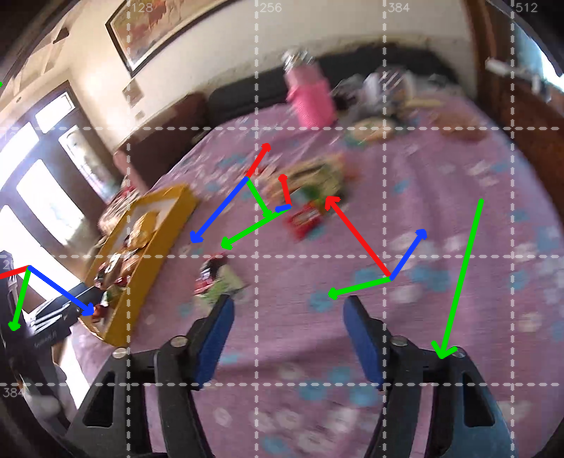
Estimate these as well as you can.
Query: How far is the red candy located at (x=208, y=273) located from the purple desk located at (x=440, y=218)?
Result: The vector from the red candy located at (x=208, y=273) to the purple desk located at (x=440, y=218) has a length of 27.3 cm.
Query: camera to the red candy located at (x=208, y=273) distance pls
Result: The camera depth at the red candy located at (x=208, y=273) is 24.3 cm.
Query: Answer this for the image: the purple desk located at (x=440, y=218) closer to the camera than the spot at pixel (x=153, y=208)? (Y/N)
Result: Y
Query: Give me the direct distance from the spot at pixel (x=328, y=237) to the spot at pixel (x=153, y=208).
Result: The spot at pixel (x=328, y=237) and the spot at pixel (x=153, y=208) sit about 42.1 cm from each other.
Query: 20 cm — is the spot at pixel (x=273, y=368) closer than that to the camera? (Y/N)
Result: Y
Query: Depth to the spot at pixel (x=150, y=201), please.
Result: Seen from the camera, the spot at pixel (x=150, y=201) lies at a depth of 43.7 cm.
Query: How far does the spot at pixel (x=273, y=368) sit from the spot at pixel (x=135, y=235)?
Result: Going straight from the spot at pixel (x=135, y=235) to the spot at pixel (x=273, y=368) covers 32.0 cm.
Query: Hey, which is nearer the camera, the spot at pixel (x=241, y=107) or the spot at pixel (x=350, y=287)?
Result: Between the spot at pixel (x=241, y=107) and the spot at pixel (x=350, y=287), the lens is nearest to the spot at pixel (x=350, y=287).
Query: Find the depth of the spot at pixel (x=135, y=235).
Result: The camera is separated from the spot at pixel (x=135, y=235) by 31.5 cm.
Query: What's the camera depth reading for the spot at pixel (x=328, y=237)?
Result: The estimated depth of the spot at pixel (x=328, y=237) from the camera is 23.8 cm.
